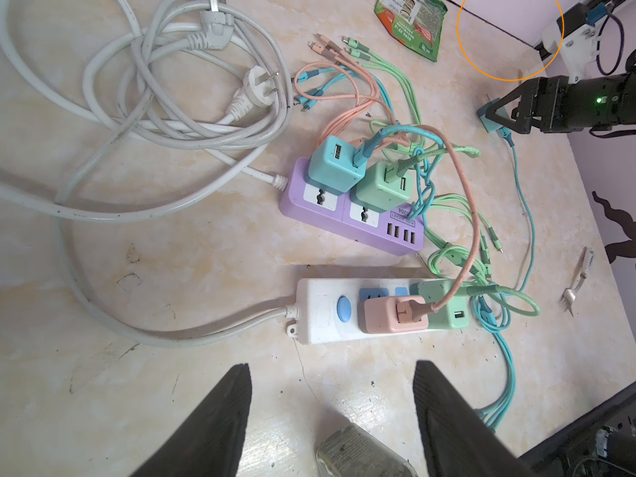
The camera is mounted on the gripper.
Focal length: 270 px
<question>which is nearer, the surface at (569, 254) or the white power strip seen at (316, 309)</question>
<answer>The white power strip seen at (316, 309)</answer>
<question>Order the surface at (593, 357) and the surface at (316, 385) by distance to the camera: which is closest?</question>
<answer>The surface at (316, 385)</answer>
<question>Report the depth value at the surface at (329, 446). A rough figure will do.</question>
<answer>Roughly 22 cm</answer>
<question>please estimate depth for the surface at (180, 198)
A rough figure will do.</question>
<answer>Roughly 23 cm</answer>
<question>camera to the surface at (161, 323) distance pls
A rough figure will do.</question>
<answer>Roughly 21 cm</answer>
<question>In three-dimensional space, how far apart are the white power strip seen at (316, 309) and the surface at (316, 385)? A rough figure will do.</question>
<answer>Roughly 7 cm</answer>
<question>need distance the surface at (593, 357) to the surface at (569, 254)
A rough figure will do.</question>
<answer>Roughly 16 cm</answer>
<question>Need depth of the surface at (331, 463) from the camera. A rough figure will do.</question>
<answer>Roughly 21 cm</answer>
